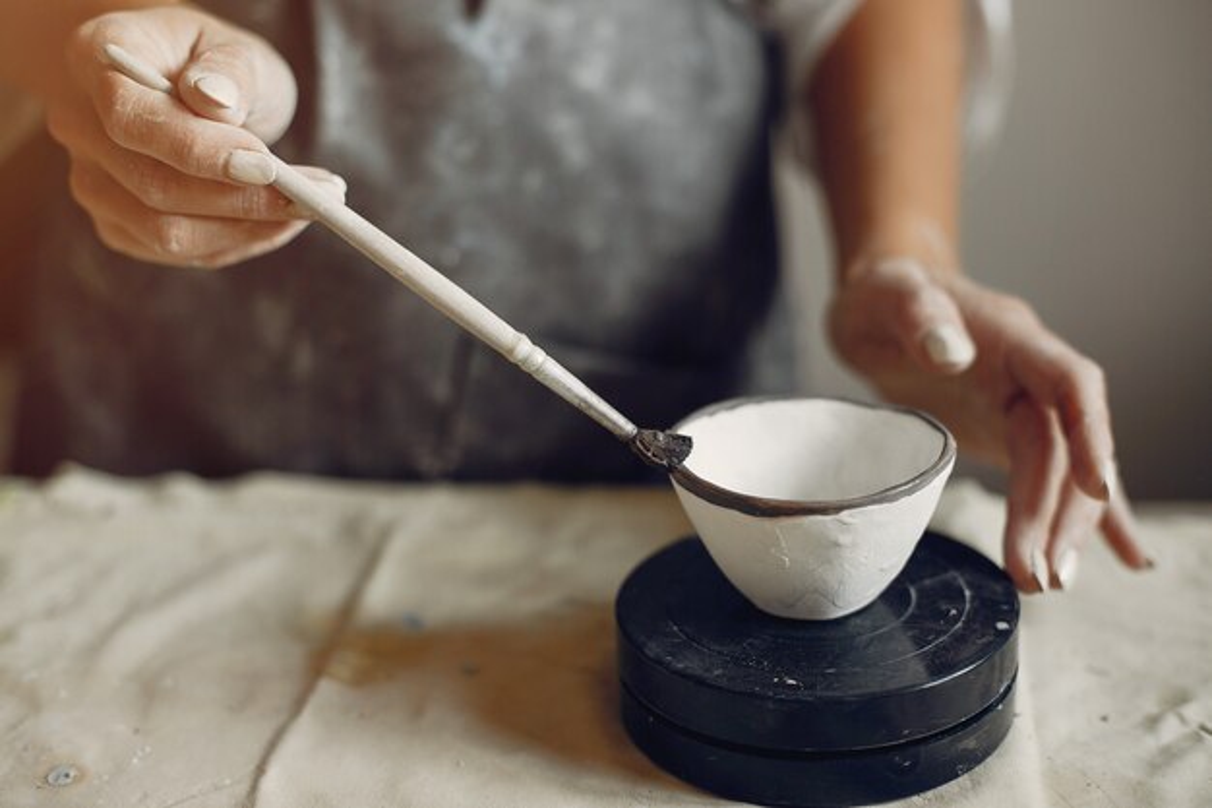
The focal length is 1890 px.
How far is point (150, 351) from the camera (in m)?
0.826
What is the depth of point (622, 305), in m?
0.829
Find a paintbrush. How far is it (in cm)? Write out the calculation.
Position in the image: (446, 295)
Edge pixels: (103, 51), (678, 464)
Size in pixels = √((678 - 103)² + (464 - 51)²) = 708 px
Real size ≈ 21.2 cm
Depth = focal length × real size / size in pixels = 1890 × 21.2 / 708 = 56.6 cm
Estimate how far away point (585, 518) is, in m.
0.757
